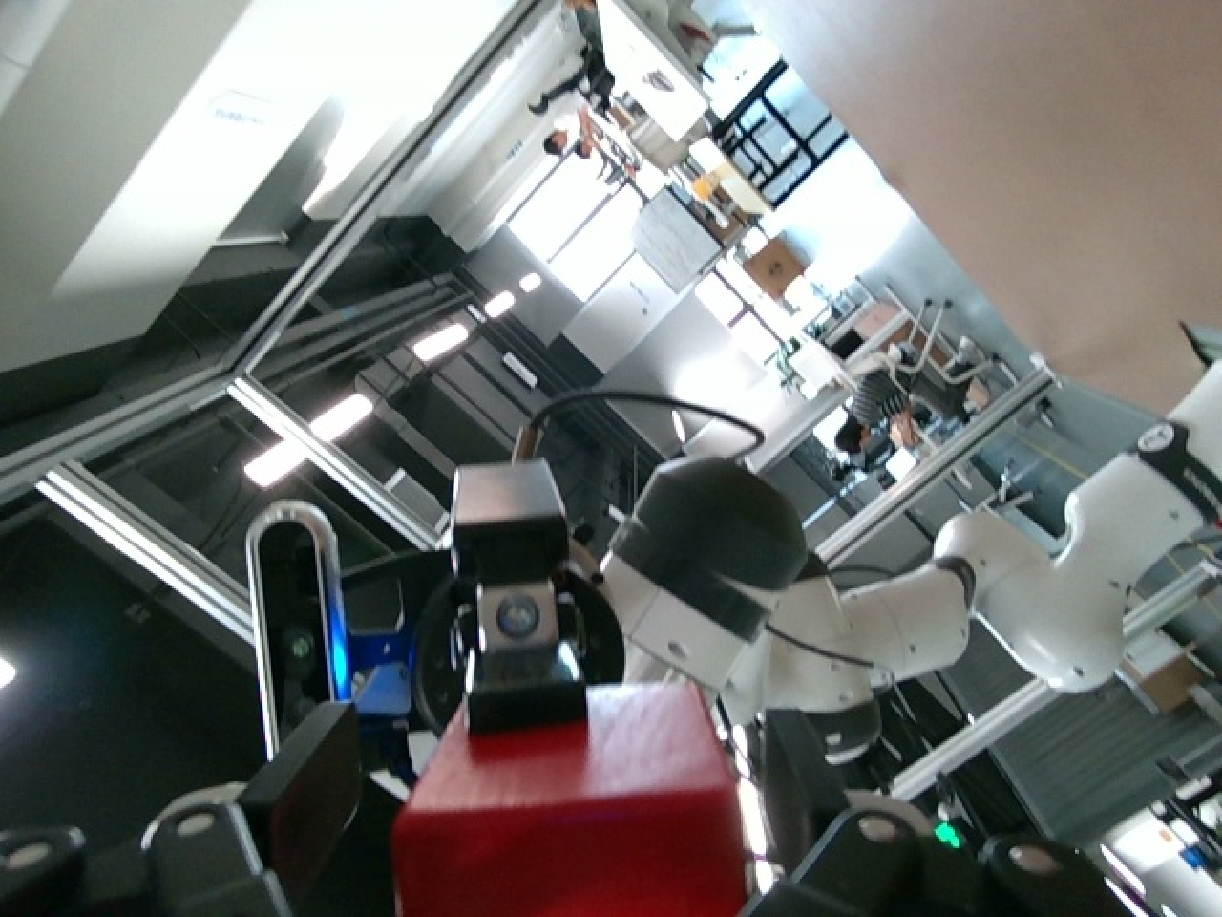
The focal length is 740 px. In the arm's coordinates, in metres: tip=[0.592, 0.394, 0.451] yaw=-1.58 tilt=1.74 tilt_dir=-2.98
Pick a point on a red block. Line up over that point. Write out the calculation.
Red block: pixel (604, 816)
Spot straight below the gripper: (608, 695)
Offset right in the picture ≈ -0.006 m
Offset up in the picture ≈ 0.041 m (measured parallel to the ground, though from here the point appears below the landing spot)
Picture right, in the arm's axes = (cos(yaw), sin(yaw)) = (cos(-1.58), sin(-1.58)) = (-0.009, -1.000)
Picture up, in the arm's axes = (-sin(yaw), cos(yaw)) = (1.000, -0.009)
Move = offset right × picture right + offset up × picture up = -0.006 × (-0.009, -1.000) + 0.041 × (1.000, -0.009) = (0.041, 0.006) m
New position = tip + move = (0.592, 0.394) + (0.041, 0.006) = (0.633, 0.400) m
Distance to move = √(0.041² + 0.006²) = 0.041 m
Lined up already (within 0.02 m)? 0.041 ≥ 0.02, so no
